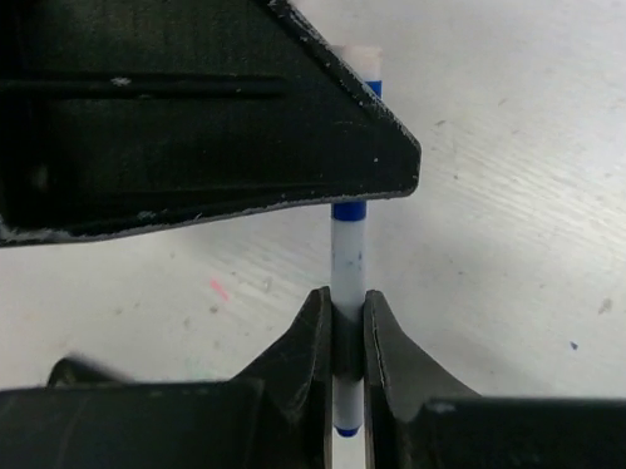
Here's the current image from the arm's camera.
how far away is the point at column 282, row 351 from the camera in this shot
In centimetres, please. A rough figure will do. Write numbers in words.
ten centimetres

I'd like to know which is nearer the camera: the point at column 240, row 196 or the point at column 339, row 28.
the point at column 240, row 196

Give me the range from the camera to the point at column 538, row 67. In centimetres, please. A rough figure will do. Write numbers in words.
twenty centimetres

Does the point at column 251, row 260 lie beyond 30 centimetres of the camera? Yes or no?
no

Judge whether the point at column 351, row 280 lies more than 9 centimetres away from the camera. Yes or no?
yes

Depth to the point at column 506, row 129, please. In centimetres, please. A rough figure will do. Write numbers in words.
twenty centimetres

